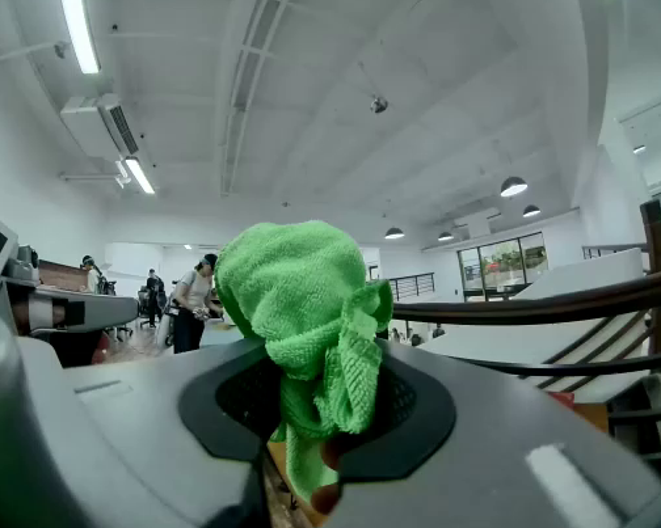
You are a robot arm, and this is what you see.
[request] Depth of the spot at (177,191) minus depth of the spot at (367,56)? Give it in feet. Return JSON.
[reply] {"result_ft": 7.1}
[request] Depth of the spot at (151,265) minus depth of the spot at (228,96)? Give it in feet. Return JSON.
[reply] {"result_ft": 7.5}
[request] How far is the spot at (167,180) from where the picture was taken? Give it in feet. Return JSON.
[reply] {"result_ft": 10.7}
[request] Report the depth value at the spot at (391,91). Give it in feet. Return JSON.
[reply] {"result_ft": 6.8}
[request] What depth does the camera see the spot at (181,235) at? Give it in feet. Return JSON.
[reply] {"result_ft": 12.7}
